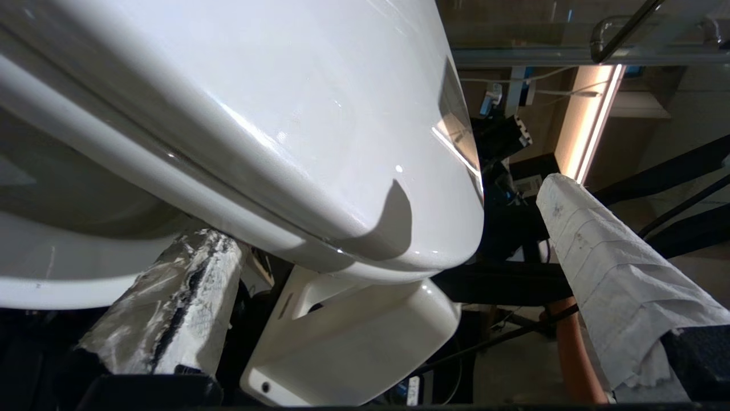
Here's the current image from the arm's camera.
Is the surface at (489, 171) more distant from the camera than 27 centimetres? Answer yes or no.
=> Yes
